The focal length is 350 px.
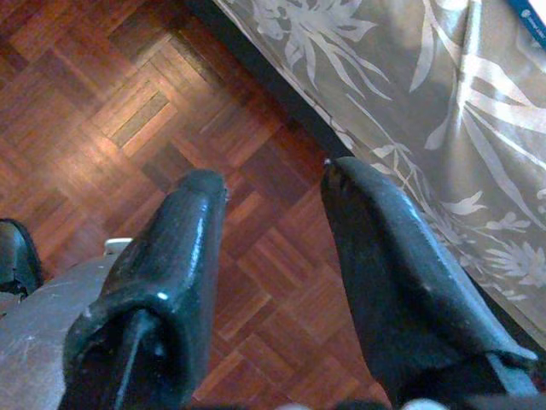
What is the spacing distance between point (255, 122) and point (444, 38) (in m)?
0.432

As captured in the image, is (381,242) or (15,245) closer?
(381,242)

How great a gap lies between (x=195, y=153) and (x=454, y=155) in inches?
17.96

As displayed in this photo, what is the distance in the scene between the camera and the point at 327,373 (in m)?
0.734

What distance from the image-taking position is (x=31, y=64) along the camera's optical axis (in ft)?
1.968

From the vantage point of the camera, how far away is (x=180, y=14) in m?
0.619

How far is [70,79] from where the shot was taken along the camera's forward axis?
0.609m

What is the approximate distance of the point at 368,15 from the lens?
27.9 centimetres

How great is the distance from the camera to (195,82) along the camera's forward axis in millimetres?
635

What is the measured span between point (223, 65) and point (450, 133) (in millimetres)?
452

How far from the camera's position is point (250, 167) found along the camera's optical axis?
2.194ft

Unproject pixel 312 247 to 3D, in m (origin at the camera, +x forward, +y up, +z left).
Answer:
(0.700, -0.092, -0.083)

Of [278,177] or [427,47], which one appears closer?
[427,47]

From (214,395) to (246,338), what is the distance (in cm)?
13.9

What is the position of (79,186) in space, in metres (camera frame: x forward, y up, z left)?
(0.628, 0.029, 0.354)

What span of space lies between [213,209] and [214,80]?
61.6 centimetres

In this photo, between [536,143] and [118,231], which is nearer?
[536,143]

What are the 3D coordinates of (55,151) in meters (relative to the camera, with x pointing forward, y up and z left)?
(0.617, 0.092, 0.393)

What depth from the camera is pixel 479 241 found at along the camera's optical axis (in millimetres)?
432

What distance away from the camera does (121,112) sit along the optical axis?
626 millimetres

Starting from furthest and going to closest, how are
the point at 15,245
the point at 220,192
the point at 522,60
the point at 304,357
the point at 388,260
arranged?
the point at 304,357
the point at 15,245
the point at 522,60
the point at 220,192
the point at 388,260

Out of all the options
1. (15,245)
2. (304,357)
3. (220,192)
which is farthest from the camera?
(304,357)

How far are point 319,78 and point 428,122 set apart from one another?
141 mm
